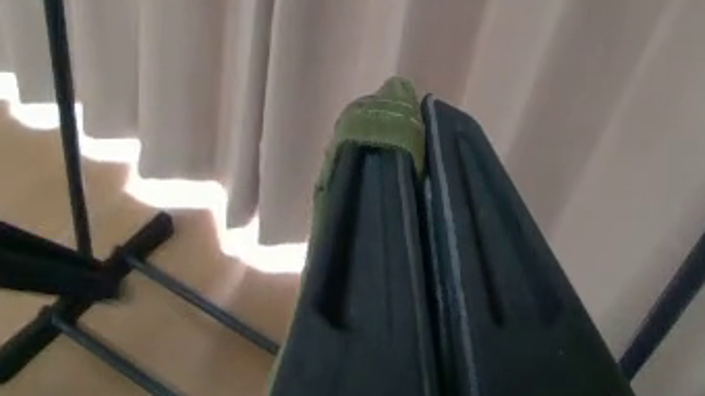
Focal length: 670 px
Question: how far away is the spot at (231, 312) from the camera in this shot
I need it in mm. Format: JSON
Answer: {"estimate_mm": 1082}

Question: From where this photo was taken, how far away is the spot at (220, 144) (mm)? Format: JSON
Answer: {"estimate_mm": 1127}

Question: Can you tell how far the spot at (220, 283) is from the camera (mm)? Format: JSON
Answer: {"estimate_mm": 1120}

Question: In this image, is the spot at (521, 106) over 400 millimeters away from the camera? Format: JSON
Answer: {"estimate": true}

